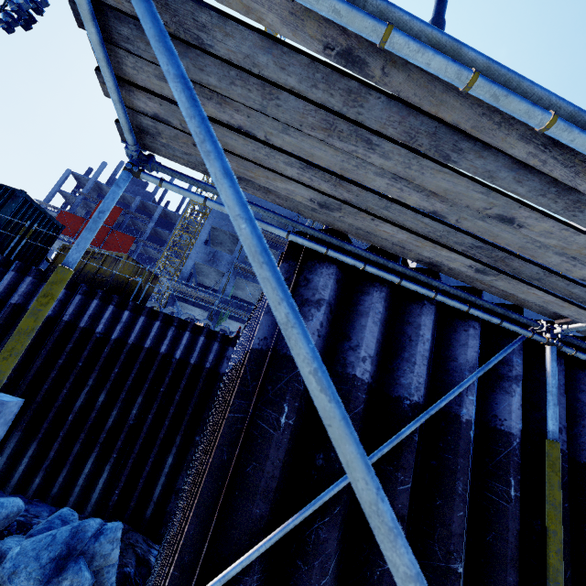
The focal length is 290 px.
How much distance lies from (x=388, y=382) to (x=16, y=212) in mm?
14163

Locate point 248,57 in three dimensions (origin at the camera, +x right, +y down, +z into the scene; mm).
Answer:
(-209, -1108, 1377)

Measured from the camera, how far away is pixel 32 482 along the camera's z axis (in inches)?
305

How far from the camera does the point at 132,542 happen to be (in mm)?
7316

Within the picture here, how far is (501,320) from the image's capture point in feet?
8.77

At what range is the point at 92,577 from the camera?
16.6 ft

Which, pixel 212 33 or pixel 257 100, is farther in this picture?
pixel 257 100

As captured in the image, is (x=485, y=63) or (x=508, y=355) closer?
(x=485, y=63)

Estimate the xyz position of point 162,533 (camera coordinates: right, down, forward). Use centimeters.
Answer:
(-359, 661, 806)

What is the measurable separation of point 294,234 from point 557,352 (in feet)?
9.42

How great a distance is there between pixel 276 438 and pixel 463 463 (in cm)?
155

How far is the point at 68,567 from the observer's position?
4809 mm

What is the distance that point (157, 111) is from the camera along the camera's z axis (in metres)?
1.83

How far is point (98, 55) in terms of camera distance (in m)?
1.54

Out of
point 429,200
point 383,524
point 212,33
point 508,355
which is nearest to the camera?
point 383,524

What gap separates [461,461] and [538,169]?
216 cm

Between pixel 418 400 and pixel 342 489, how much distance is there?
911 millimetres

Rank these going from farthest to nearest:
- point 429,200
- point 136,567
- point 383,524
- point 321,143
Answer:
point 136,567
point 429,200
point 321,143
point 383,524

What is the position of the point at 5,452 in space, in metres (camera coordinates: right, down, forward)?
(-7.61, 4.22, 7.74)

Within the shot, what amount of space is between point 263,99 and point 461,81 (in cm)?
95

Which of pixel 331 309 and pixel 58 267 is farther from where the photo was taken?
pixel 331 309

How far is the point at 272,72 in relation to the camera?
1.41 metres

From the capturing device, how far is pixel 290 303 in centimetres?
58
